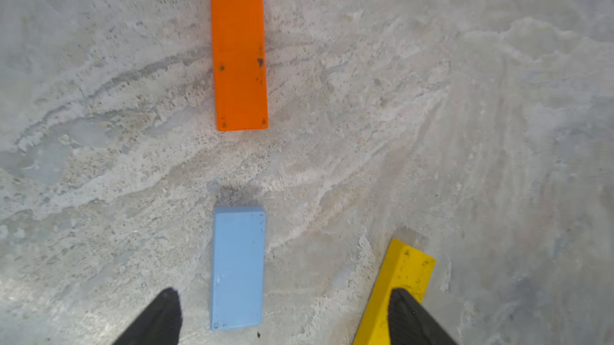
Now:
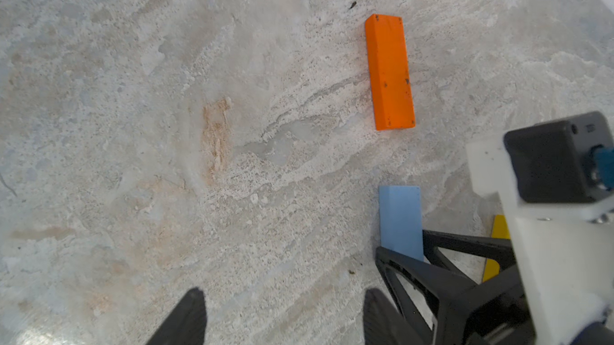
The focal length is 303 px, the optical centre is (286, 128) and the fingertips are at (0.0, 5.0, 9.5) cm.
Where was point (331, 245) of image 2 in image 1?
[130, 288]
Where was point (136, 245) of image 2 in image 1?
out of view
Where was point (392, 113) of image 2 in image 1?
[229, 110]
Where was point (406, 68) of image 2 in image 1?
[261, 43]
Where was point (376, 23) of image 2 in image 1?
out of view
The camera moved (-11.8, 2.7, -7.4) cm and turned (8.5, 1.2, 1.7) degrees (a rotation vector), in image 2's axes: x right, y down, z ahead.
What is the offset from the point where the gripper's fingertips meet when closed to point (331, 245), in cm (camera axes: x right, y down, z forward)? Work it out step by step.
Same point in image 1: (130, 288)
Lens distortion: small
With the camera's turn undone = (130, 288) rotated by (-8.5, -1.2, -1.7) degrees = (112, 359)
Parallax in x = 112 - 331 = -219 px
Pixels from centre = 112 - 286 = -174 px
Depth = (focal length · move right - pixels from centre · move ahead) / parallax = (303 · (-11.8) - (-174) · (-7.4)) / (-219) = (-3575.4 - 1287.6) / (-219) = -4863 / (-219) = 22.2 cm
Right of the camera ≈ 3.3 cm
Down from the camera ≈ 8.0 cm
From the fingertips = (right, down, depth) - fingertips = (3.3, 8.0, 22.2) - (0.0, 5.0, 9.5) = (3.3, 3.0, 12.7) cm
Would closing now pinch that exact spot? no
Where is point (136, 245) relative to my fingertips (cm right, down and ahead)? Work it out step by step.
Same point in image 1: out of view, so can't triangulate
Depth ≈ 18.2 cm
Right of the camera ≈ -9.0 cm
Down from the camera ≈ 6.6 cm
From the fingertips = (right, down, depth) - fingertips = (-9.0, 6.6, 18.2) - (0.0, 5.0, 9.5) = (-9.0, 1.6, 8.7) cm
Would closing now pinch that exact spot? no
